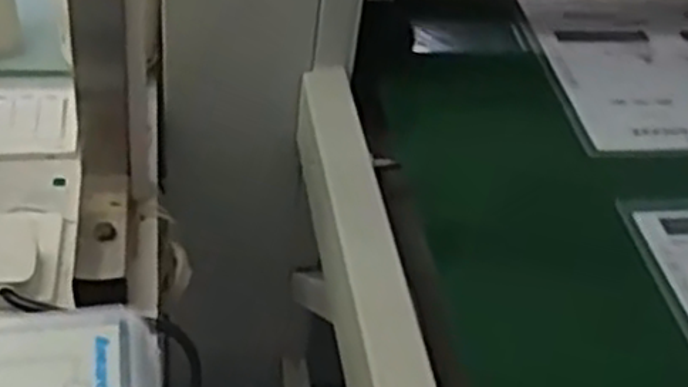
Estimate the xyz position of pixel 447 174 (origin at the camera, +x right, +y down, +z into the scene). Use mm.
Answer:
(108, -20, 986)

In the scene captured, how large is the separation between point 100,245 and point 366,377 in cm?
20.5

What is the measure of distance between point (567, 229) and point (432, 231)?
0.446 feet

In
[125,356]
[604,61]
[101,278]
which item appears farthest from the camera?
[604,61]

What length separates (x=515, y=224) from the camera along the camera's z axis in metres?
0.98

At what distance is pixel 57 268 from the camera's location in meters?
0.66

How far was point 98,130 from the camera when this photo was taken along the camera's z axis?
2.239 feet

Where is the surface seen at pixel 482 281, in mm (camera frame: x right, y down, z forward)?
(142, 90, 978)

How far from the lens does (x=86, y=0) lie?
0.61 metres

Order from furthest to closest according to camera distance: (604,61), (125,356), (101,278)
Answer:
1. (604,61)
2. (101,278)
3. (125,356)

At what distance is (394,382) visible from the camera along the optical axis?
0.59 meters

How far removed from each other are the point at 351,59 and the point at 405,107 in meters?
0.17

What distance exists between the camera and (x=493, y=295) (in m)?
0.97

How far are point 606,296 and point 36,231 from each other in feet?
1.82

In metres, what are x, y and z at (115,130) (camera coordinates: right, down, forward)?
(-0.170, -0.047, 0.687)

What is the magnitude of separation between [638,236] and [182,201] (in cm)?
47.1

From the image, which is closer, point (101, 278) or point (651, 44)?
point (101, 278)

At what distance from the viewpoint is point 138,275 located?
678 millimetres

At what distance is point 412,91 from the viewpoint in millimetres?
980

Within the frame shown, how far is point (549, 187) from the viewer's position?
96.6 centimetres

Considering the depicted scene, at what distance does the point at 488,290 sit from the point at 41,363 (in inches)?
22.69

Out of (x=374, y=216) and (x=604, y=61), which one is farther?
(x=604, y=61)

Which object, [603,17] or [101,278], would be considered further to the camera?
[603,17]
